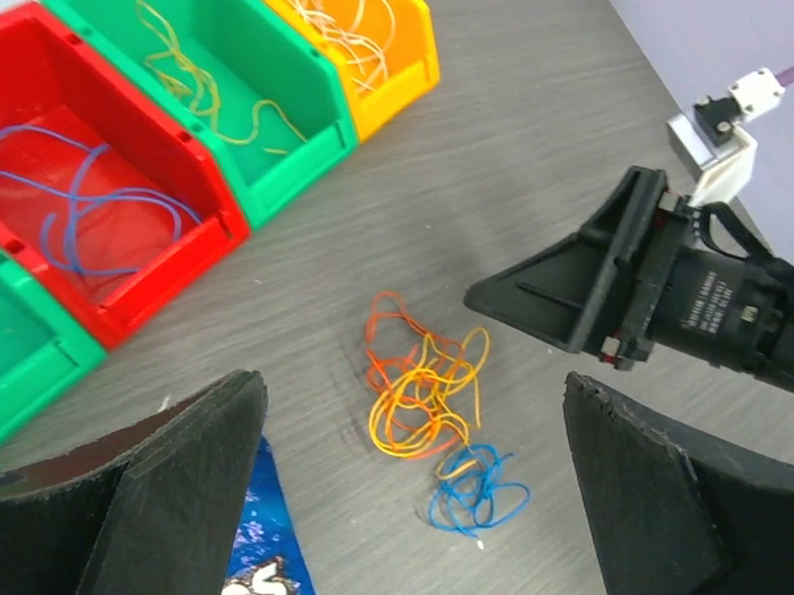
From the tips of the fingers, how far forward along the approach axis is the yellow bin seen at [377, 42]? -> To be level with the yellow bin seen at [377, 42], the gripper must still advance 41.0 cm.
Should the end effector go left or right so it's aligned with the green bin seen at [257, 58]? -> With the gripper as reference, the green bin seen at [257, 58] sits to the left.
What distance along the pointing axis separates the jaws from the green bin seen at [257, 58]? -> Only counting the approach direction, the green bin seen at [257, 58] is forward of the fingertip plane by 33.4 cm.
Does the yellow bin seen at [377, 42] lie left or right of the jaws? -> The side of the gripper that the yellow bin seen at [377, 42] is on is the left.
